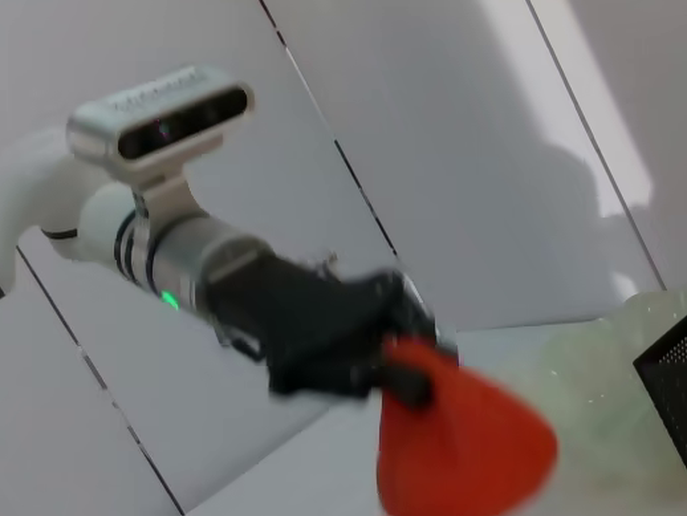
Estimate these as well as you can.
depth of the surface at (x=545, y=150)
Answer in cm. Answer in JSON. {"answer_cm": 77.8}
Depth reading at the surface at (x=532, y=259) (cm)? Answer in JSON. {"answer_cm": 87.1}
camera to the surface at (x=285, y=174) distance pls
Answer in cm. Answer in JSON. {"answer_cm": 102.8}
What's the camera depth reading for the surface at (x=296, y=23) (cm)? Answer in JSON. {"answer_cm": 99.7}
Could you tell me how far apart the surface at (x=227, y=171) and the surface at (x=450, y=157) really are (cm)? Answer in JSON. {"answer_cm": 28.0}
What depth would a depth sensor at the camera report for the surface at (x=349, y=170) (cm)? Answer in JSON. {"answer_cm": 106.4}
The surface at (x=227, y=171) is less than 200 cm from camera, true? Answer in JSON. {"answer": true}
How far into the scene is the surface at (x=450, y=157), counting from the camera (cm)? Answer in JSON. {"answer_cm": 89.4}
